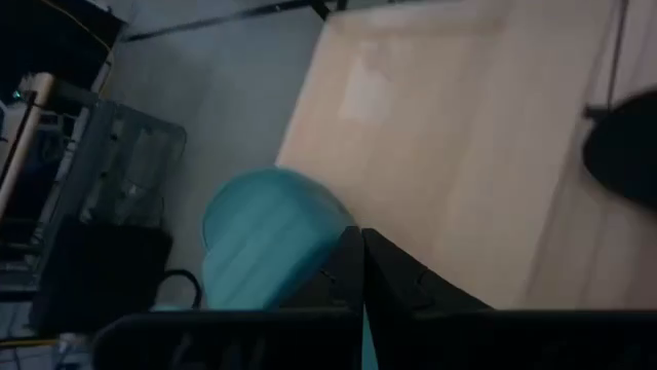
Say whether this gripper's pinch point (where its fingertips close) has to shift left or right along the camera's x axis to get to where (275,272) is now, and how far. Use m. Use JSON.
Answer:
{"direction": "left", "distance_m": 0.039}

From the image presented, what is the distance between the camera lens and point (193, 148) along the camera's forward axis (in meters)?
2.276

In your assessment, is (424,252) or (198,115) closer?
(424,252)

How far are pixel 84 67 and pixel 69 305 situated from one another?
283.1cm

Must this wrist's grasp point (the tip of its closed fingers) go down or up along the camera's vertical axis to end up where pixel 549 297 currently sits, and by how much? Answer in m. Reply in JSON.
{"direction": "down", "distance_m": 0.069}

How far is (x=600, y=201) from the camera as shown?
0.851 ft

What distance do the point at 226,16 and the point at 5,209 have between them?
1.823m

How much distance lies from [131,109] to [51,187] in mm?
781

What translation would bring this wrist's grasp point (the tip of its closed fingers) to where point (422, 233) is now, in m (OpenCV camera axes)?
(0.043, 0.008, 0.085)

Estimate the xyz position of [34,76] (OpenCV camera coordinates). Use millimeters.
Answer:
(-1681, -631, 1864)

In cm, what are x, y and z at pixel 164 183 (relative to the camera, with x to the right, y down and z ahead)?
(-119.5, -3.3, 238.1)

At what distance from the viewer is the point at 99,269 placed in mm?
1828

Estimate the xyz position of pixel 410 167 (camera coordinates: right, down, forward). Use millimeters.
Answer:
(50, -13, 210)

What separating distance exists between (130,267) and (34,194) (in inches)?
35.41

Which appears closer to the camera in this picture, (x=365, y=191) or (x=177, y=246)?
(x=365, y=191)

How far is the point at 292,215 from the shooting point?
7.36 inches

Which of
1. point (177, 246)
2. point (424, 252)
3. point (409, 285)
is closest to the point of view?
point (409, 285)

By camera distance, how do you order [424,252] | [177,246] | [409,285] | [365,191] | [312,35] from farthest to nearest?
[177,246] > [312,35] > [365,191] > [424,252] > [409,285]

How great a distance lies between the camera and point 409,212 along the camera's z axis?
203 millimetres

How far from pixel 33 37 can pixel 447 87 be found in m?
4.352

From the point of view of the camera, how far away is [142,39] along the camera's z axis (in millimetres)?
3405

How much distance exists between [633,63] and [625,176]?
4.34 inches

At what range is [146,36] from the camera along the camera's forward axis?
3384mm

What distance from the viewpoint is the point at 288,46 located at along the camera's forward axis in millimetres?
1931

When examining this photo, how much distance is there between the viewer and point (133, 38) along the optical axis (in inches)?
140.75

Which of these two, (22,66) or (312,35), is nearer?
(312,35)

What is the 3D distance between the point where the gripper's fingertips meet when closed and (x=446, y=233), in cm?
9.5
